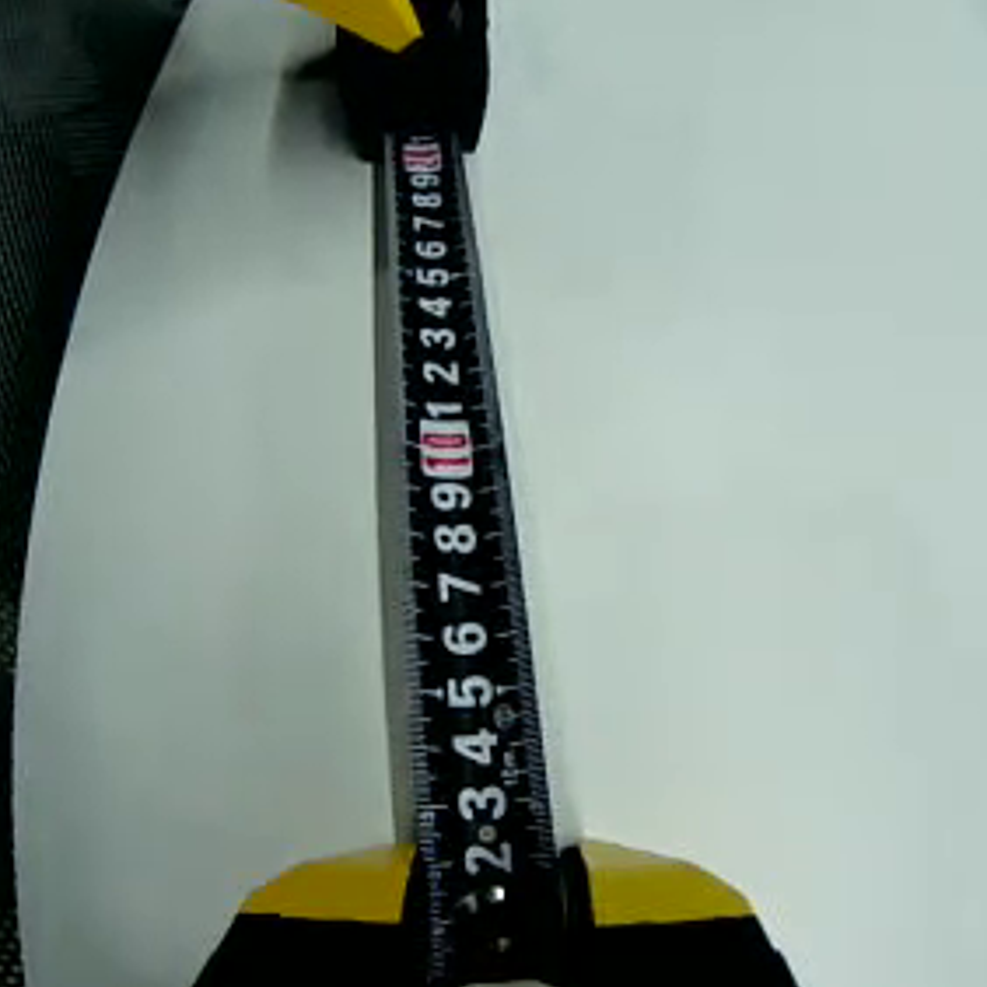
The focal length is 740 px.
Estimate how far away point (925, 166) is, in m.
0.22
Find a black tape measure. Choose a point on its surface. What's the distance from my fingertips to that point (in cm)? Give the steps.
Where the fingertips would meet: pixel (497, 840), depth ~ 12.5 cm
Black tape measure: pixel (467, 663), depth ~ 13.4 cm
Ahead = object depth - fingertip depth = 13.4 - 12.5 = 0.9 cm
Right of the fingertips ~ -0.5 cm
Down from the fingertips ~ -3.2 cm
Straight-line distance = sqrt(ahead**2 + right**2 + down**2) = sqrt(0.9**2 + (-0.5)**2 + (-3.2)**2) = 3.4 cm
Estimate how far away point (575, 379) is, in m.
0.17
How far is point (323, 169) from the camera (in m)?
0.21
